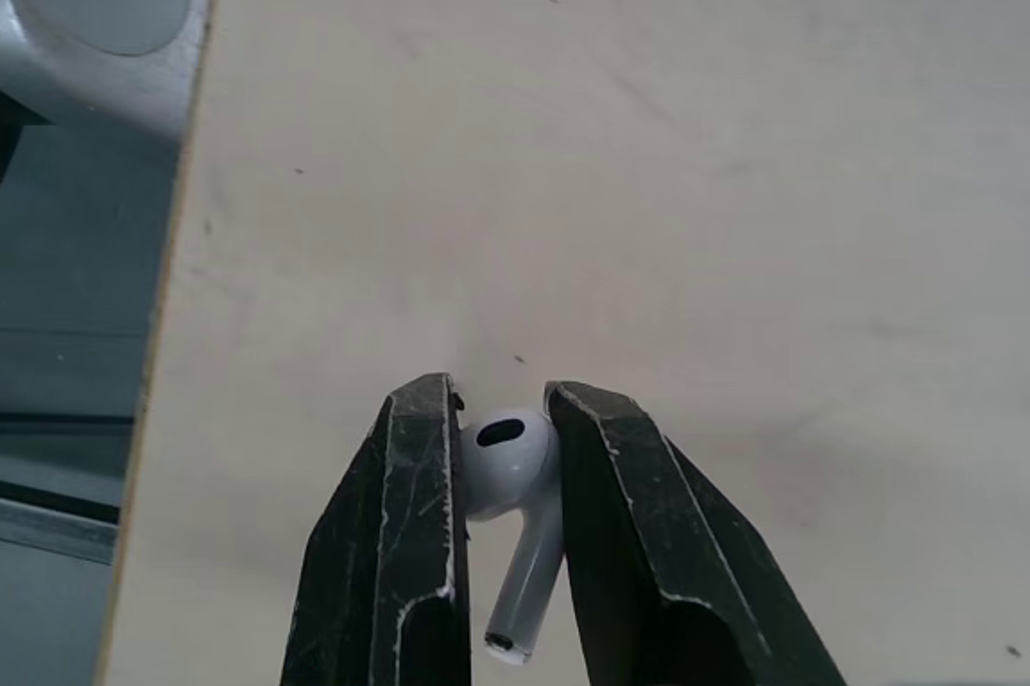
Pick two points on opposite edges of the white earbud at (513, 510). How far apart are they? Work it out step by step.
Actual span ≈ 3.3 cm
Endpoints: (508, 413), (521, 663)
Apparent span = √((521 - 508)² + (663 - 413)²) = 250 px
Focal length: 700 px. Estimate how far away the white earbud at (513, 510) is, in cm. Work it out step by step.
Distance = focal length × actual span / apparent span = 700 × 3.3 / 250 = 9.2 cm
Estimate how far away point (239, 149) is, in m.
0.109
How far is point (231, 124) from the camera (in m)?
0.109
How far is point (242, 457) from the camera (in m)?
0.106
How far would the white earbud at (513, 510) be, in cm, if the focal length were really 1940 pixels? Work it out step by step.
Distance = focal length × actual span / apparent span = 1940 × 3.3 / 250 = 25.6 cm
